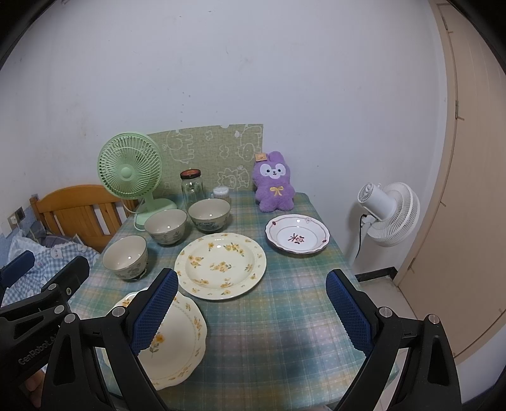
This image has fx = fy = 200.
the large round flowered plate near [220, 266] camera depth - 44 cm.
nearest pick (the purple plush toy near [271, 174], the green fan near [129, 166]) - The green fan.
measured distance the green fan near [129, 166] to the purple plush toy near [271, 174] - 45 cm.
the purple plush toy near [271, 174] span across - 12 cm.
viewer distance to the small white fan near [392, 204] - 63 cm.
